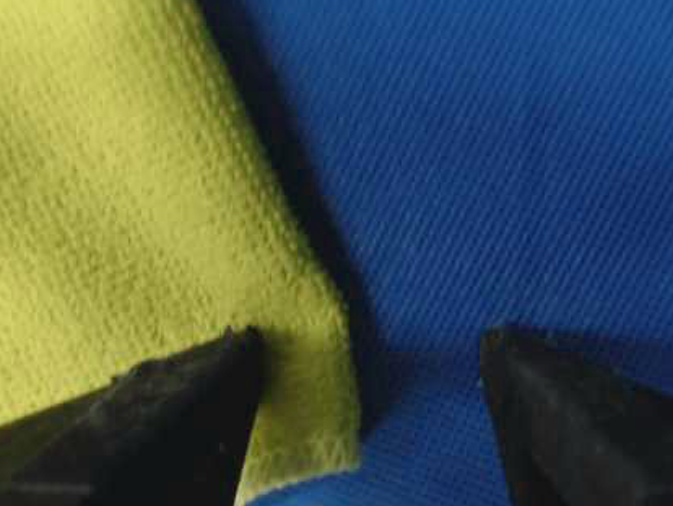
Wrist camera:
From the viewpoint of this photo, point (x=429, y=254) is 16.6 centimetres away.
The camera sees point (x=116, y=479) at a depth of 9.6 centimetres.
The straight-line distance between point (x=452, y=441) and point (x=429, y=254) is 3.0 centimetres.
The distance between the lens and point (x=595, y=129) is 16.0 centimetres.
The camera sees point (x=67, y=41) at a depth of 15.6 centimetres.
